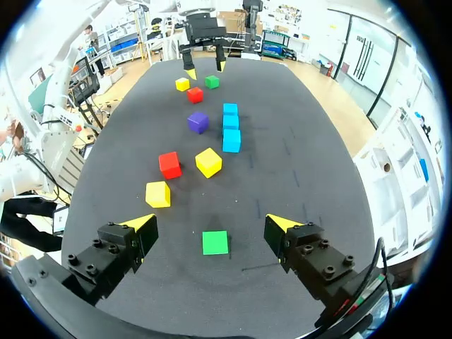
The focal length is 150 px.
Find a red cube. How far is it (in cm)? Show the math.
Location: (168, 162)
Endpoints: (166, 153), (172, 178)
Size in pixels = sqrt((172 - 166)**2 + (178 - 153)**2) = 26 px
Actual size ~ 4.2 cm
Depth = focal length * actual size / size in pixels = 150 * 4.2 / 26 = 24.2 cm
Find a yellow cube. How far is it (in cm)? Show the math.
Location: (209, 162)
Endpoints: (200, 153), (217, 172)
Size in pixels = sqrt((217 - 200)**2 + (172 - 153)**2) = 25 px
Actual size ~ 4.1 cm
Depth = focal length * actual size / size in pixels = 150 * 4.1 / 25 = 24.6 cm
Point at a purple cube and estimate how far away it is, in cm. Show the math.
Location: (198, 120)
Endpoints: (191, 129), (206, 114)
Size in pixels = sqrt((206 - 191)**2 + (129 - 114)**2) = 21 px
Actual size ~ 4.3 cm
Depth = focal length * actual size / size in pixels = 150 * 4.3 / 21 = 30.7 cm
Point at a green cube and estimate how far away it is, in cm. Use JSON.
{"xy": [214, 240], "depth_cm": 16.5}
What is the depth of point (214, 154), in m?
0.236
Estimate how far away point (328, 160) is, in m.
0.267
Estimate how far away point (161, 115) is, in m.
0.339
